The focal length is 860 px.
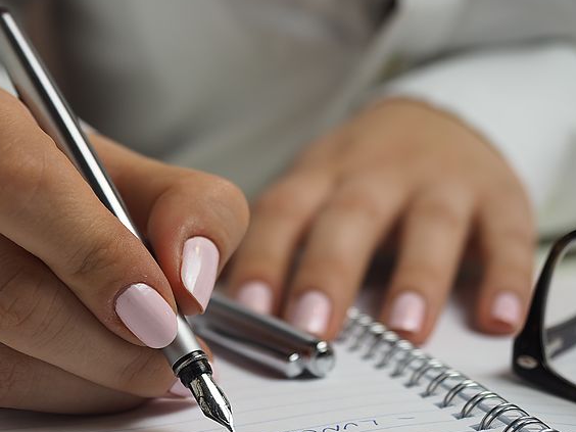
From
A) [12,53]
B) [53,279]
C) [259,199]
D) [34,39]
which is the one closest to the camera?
[53,279]

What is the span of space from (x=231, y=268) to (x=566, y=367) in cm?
20

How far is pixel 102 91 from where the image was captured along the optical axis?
2.47ft

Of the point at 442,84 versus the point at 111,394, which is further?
the point at 442,84

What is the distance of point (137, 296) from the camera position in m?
0.28

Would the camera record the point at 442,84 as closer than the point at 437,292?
No

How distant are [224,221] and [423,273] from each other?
155 millimetres

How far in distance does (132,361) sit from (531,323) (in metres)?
0.19

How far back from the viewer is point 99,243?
28 centimetres

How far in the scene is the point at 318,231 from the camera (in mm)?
471

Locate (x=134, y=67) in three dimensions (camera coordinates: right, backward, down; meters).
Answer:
(-0.13, -0.72, -0.12)

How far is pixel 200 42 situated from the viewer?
70cm

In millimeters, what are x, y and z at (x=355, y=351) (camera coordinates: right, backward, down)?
(31, -389, 62)

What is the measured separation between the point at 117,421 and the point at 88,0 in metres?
0.48

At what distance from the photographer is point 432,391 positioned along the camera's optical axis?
13.1 inches

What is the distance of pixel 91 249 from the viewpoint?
0.91 feet

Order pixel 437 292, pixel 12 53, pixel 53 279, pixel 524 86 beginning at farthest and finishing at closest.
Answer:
pixel 524 86 > pixel 437 292 > pixel 12 53 > pixel 53 279

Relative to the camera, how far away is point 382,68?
2.19ft

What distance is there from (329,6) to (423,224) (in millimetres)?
260

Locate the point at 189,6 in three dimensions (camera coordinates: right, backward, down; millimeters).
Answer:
(-78, -682, -166)

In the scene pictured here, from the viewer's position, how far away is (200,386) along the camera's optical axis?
29cm

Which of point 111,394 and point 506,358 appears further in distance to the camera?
point 506,358

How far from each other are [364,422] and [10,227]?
0.14 m
